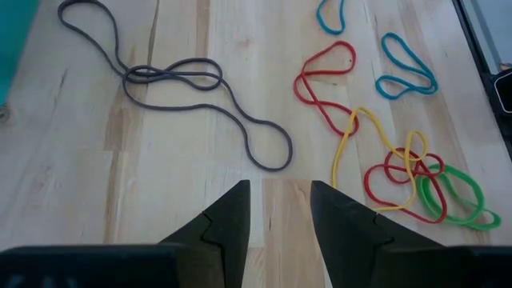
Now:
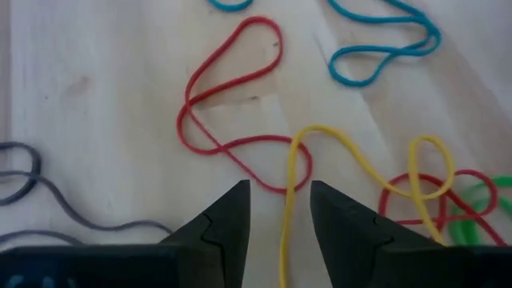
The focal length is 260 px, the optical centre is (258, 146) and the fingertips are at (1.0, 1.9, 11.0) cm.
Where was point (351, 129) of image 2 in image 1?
[380, 117]
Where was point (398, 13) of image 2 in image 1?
[418, 67]
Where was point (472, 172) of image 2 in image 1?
[434, 155]
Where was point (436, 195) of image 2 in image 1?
[415, 160]
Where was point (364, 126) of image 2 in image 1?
[387, 118]
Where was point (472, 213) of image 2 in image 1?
[429, 172]
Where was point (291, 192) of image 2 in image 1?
[346, 136]
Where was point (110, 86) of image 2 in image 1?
[261, 49]
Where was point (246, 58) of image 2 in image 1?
[333, 61]
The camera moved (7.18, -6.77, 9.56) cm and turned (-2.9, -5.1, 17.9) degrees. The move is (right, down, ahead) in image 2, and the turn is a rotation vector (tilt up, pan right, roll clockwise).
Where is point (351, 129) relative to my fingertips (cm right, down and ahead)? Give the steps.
Same point in image 1: (380, 117)
Lens distortion: small
Without the rotation = (380, 117) rotated by (2.9, 5.1, -17.9) degrees = (393, 60)
Disparity in y = 60 − 129 = -69 px
Pixels from centre = 60 − 146 = -86 px
Depth = (focal length × move down − pixels from centre × move ahead) ÷ disparity = (260 × (-6.77) − (-86) × 9.56) ÷ (-69) = (-1760.2 − (-822.16)) ÷ (-69) = -938.04 ÷ (-69) = 13.6 cm
Right of the camera = (x − centre x) × depth ÷ focal length = (351 − 258) × 13.6 ÷ 260 = 4.9 cm
Down from the camera = (y − centre y) × depth ÷ focal length = (129 − 146) × 13.6 ÷ 260 = -0.9 cm
Offset = (right, down, depth) − fingertips = (4.9, -0.9, 13.6) − (1.0, 1.9, 11.0) = (3.9, -2.8, 2.6) cm
Between the fingers? no
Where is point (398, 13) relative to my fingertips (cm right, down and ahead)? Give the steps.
Same point in image 1: (418, 67)
Lens distortion: small
Without the rotation = (418, 67) rotated by (2.9, 5.1, -17.9) degrees = (418, -6)
Disparity in x = 418 − 398 = 20 px
Pixels from centre = 418 − 258 = 160 px
Depth = (focal length × move right − pixels from centre × move ahead) ÷ disparity = (260 × 7.18 − 160 × 9.56) ÷ 20 = (1866.8 − 1529.6) ÷ 20 = 337.2 ÷ 20 = 16.9 cm
Right of the camera ≈ 9.2 cm
Down from the camera ≈ -8.7 cm
Offset = (right, down, depth) − fingertips = (9.2, -8.7, 16.9) − (1.0, 1.9, 11.0) = (8.2, -10.6, 5.9) cm
Between the fingers? no
